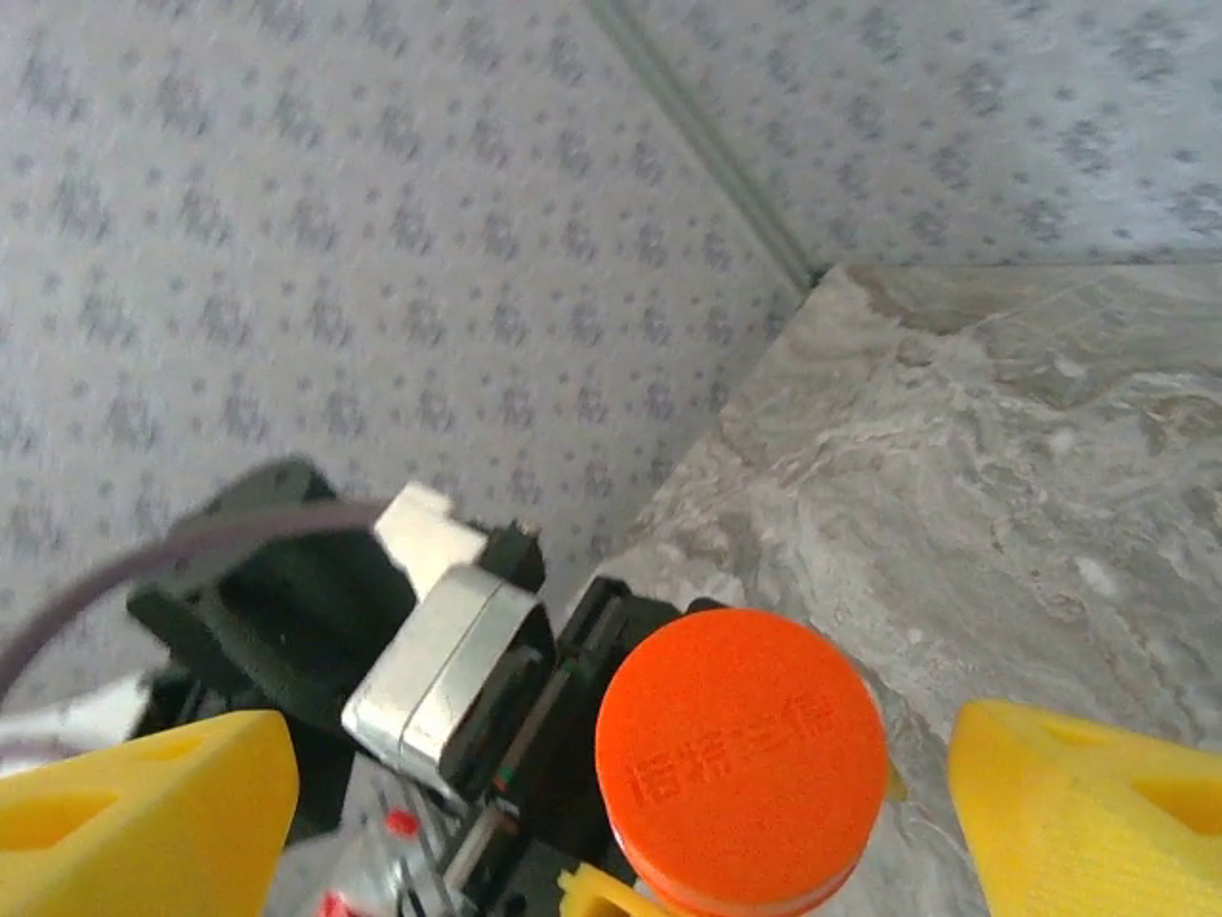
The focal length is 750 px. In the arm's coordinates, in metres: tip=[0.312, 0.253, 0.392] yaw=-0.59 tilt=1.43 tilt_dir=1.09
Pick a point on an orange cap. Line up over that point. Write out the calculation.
Orange cap: pixel (739, 744)
Going straight down, the gripper lands at: (798, 867)
Offset right in the image ≈ -0.003 m
Offset up in the image ≈ 0.019 m
Image right, in the arm's axes = (cos(yaw), sin(yaw)) = (cos(-0.59), sin(-0.59)) = (0.831, -0.556)
Image up, in the arm's axes = (-sin(yaw), cos(yaw)) = (0.556, 0.831)
Move = offset right · image right + offset up · image up = -0.003 · (0.831, -0.556) + 0.019 · (0.556, 0.831) = (0.008, 0.017) m
Target = tip + move = (0.312, 0.253) + (0.008, 0.017) = (0.320, 0.270) m
Length of the move = √(0.008² + 0.017²) = 0.019 m
Lined up to begin with (within 0.02 m)? 0.019 < 0.02, so yes
